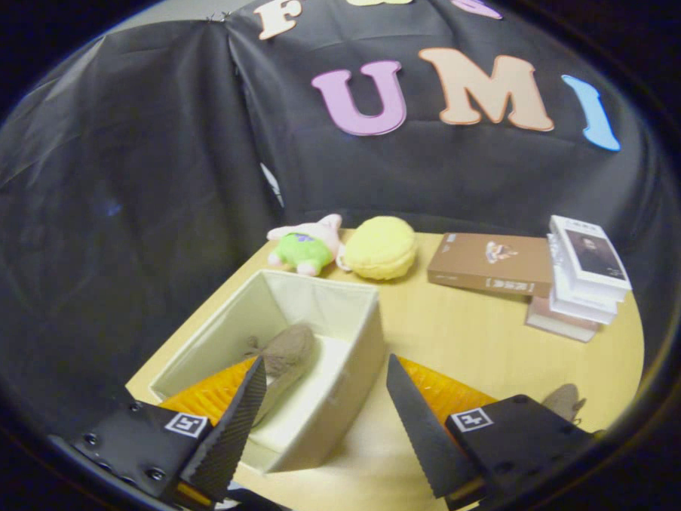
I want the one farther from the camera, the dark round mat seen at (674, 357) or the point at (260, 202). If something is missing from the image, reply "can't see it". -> can't see it
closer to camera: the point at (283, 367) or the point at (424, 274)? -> the point at (283, 367)
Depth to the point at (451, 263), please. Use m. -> 0.501m
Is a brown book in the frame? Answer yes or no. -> yes
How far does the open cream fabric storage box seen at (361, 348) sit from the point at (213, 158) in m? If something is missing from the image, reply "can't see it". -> 0.829m
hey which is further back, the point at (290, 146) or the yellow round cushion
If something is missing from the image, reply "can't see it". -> the point at (290, 146)
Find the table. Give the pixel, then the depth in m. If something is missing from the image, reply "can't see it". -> (473, 333), 0.384m
